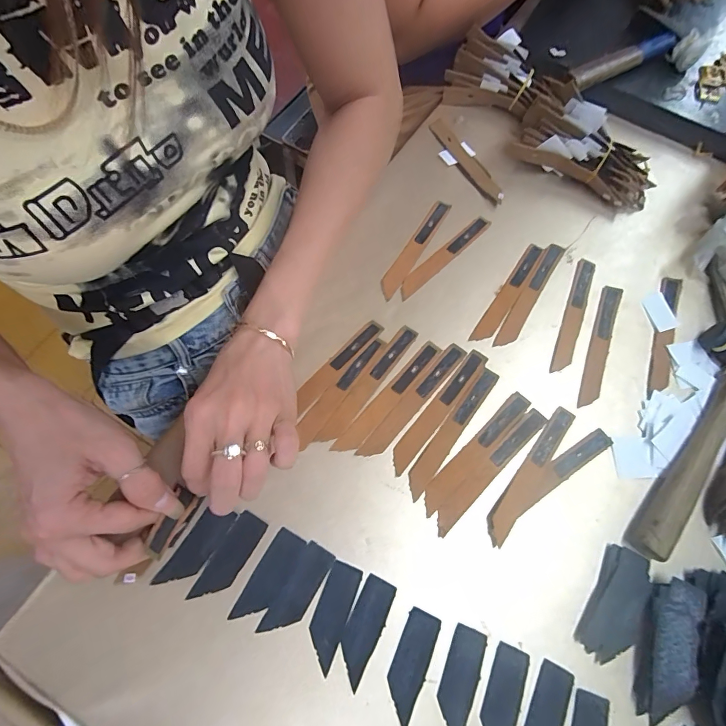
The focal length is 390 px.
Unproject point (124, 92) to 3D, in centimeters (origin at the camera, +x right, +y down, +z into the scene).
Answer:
(-11.8, -13.4, 19.3)

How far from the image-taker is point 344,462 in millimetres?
313

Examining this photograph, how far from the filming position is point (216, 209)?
1.068ft

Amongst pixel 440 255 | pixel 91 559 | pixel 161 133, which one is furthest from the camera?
pixel 440 255

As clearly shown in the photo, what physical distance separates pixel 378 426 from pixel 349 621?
139mm

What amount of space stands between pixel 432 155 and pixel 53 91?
1.140 feet

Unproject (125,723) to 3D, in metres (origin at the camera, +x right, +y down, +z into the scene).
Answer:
(-0.151, 0.229, 0.249)

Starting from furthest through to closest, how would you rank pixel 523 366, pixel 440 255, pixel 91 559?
pixel 440 255, pixel 523 366, pixel 91 559

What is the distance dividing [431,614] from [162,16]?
381mm

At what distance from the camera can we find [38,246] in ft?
0.654

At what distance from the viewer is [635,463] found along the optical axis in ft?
1.052

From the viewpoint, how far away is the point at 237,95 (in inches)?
9.01

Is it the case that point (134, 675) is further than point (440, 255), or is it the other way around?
point (440, 255)

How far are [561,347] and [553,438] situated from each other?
8.5 centimetres

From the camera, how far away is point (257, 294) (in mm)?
298

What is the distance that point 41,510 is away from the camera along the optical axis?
0.220 m

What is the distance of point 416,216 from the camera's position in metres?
0.398

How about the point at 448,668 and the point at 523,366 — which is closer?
the point at 448,668

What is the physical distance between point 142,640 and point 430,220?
41.5 cm

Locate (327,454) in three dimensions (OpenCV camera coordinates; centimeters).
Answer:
(-2.8, 7.3, 31.4)

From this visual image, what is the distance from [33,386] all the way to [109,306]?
0.309 ft

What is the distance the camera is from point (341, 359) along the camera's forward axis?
1.111 feet

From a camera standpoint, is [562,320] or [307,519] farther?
[562,320]
